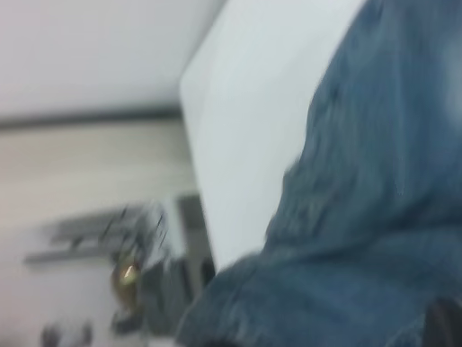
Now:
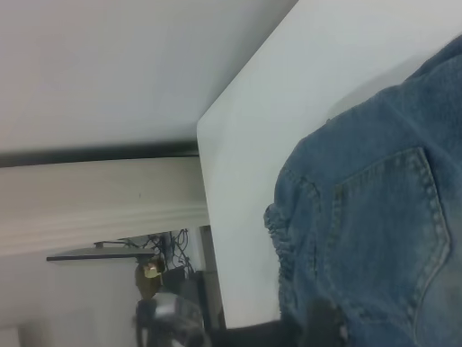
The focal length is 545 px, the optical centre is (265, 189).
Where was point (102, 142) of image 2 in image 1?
[86, 107]
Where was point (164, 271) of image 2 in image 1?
[140, 272]
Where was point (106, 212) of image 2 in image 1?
[94, 175]
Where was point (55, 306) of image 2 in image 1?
[30, 319]
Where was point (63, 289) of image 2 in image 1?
[37, 301]
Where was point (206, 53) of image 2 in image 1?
out of view
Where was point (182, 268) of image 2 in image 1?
[161, 263]
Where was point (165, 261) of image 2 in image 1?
[142, 261]
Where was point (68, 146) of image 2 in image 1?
[52, 113]
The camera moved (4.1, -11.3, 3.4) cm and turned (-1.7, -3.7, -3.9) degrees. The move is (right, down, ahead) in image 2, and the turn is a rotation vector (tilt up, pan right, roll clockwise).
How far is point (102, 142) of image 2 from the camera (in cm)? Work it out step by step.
In image 1: (86, 107)
Lens distortion: small
With the camera's turn undone = (86, 107) rotated by (1.7, 3.7, 3.9) degrees = (130, 81)
Parallax in y = 81 - 142 = -61 px
Pixels from centre = 81 - 189 = -108 px
Depth = (focal length * move down - pixels from centre * move ahead) / parallax = (545 * (-11.3) - (-108) * 3.4) / (-61) = (-6158.5 - (-367.2)) / (-61) = -5791.3 / (-61) = 94.9 cm
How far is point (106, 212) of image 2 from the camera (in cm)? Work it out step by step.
In image 1: (94, 175)
Lens distortion: small
With the camera's turn undone = (94, 175) rotated by (1.7, 3.7, 3.9) degrees = (134, 149)
Parallax in y = 149 - 212 = -63 px
Pixels from centre = 149 - 189 = -40 px
Depth = (focal length * move down - pixels from centre * move ahead) / parallax = (545 * (-11.3) - (-40) * 3.4) / (-63) = (-6158.5 - (-136)) / (-63) = -6022.5 / (-63) = 95.6 cm
